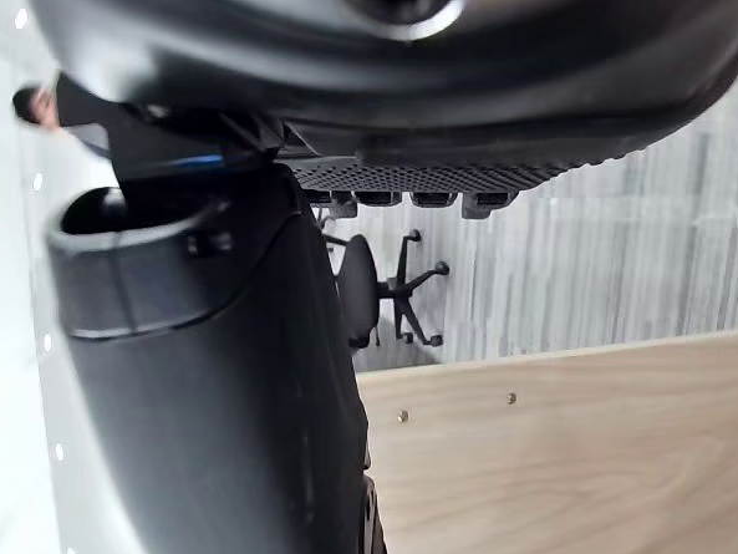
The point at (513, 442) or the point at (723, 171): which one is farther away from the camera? The point at (723, 171)
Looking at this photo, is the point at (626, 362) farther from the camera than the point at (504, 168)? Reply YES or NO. YES
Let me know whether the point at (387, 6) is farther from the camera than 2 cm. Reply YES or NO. YES
